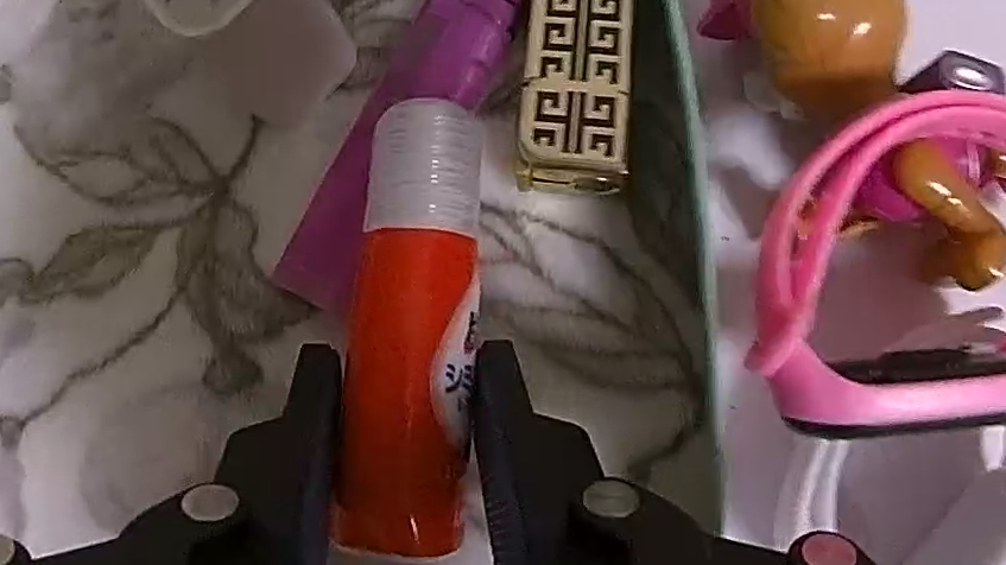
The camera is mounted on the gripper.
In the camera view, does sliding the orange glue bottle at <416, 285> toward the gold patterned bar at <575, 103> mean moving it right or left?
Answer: right
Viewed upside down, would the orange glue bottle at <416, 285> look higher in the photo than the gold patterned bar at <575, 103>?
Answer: yes
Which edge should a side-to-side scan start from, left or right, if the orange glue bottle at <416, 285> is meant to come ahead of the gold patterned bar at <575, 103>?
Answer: left
